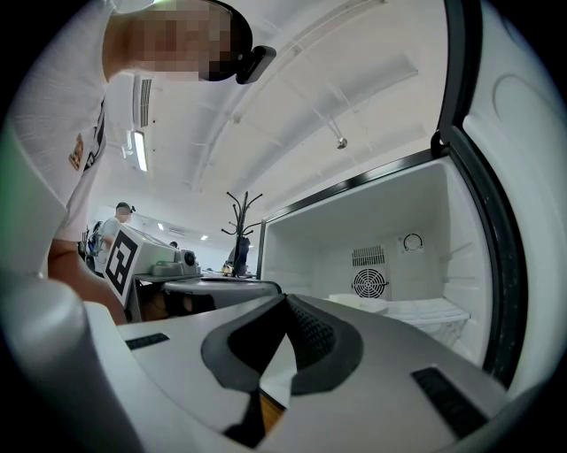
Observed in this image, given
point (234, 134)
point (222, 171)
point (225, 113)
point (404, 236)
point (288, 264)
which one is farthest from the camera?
point (222, 171)

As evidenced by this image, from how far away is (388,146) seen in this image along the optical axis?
2.73 m

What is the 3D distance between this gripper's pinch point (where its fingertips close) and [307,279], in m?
0.40

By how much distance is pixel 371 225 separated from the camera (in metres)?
0.29

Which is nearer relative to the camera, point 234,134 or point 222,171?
point 234,134

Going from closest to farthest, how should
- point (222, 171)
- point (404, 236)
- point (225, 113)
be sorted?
point (404, 236)
point (225, 113)
point (222, 171)

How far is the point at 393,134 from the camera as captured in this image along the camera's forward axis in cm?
241.1

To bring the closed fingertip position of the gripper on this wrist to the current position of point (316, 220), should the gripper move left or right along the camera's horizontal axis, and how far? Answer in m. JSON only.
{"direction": "right", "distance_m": 0.085}

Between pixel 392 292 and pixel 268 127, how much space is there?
3.50 metres

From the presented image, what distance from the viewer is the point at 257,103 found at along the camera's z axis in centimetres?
214.5

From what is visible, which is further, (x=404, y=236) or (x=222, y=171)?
(x=222, y=171)

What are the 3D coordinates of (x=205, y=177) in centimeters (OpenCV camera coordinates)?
(-265.6, -166.4, 401.4)

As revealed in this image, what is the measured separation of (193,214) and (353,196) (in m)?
6.08

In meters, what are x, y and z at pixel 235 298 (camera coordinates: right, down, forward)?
(-0.039, 0.058, 0.096)

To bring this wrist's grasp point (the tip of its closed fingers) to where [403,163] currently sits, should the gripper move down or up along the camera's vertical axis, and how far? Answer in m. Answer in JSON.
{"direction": "up", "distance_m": 0.149}

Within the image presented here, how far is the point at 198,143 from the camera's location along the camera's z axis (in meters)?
2.82

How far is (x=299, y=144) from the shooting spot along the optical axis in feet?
10.02

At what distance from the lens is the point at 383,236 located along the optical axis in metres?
0.33

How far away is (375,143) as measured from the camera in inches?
108.96

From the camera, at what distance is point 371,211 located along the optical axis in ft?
0.80

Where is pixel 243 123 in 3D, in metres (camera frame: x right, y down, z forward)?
(-0.939, -2.354, 2.541)

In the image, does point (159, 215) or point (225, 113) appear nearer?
point (225, 113)

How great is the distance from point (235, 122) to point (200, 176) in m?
2.38

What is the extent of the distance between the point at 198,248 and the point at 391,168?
650.1 centimetres

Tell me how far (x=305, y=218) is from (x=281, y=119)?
3.22 metres

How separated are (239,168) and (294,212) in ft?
13.61

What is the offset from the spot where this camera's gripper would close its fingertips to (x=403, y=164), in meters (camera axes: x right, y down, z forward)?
(0.187, -0.148, 0.045)
